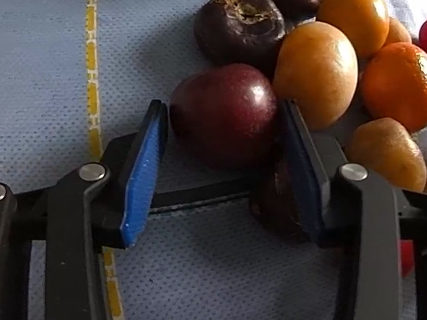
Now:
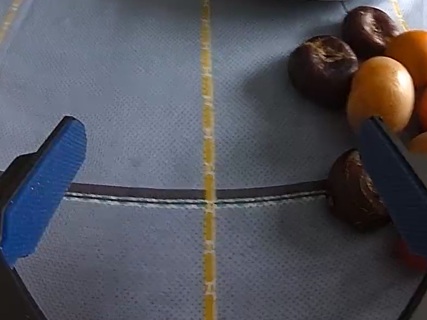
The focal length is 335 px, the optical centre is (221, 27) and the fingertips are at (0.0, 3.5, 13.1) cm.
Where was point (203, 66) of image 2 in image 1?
[87, 29]
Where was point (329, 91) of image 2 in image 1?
[250, 64]
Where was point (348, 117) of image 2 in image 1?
[276, 100]
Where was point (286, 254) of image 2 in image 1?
[202, 275]
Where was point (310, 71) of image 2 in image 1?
[225, 36]
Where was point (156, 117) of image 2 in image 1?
[28, 99]
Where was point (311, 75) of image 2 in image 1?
[226, 42]
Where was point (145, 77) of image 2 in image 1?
[18, 45]
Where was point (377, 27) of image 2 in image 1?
out of view
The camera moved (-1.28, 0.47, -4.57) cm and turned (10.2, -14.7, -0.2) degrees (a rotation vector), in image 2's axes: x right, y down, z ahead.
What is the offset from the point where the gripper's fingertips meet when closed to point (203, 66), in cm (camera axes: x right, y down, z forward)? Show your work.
In image 1: (87, 29)
Lens distortion: too large to triangulate
Estimated depth ≈ 20.6 cm
Right of the camera = (x - centre x) × depth / focal length = (203 - 221) × 20.6 / 335 = -1.1 cm
Down from the camera = (y - centre y) × depth / focal length = (66 - 27) × 20.6 / 335 = 2.4 cm
From the fingertips = (right, down, depth) - fingertips = (-1.1, 2.4, 20.6) - (0.0, 3.5, 13.1) = (-1.1, -1.1, 7.5) cm
Between the fingers? no
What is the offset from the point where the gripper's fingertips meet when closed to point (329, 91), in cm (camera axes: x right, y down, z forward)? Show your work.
In image 1: (250, 64)
Lens distortion: too large to triangulate
Estimated depth ≈ 17.7 cm
Right of the camera ≈ 6.0 cm
Down from the camera ≈ 3.5 cm
From the fingertips = (right, down, depth) - fingertips = (6.0, 3.5, 17.7) - (0.0, 3.5, 13.1) = (6.0, 0.0, 4.6) cm
Between the fingers? no
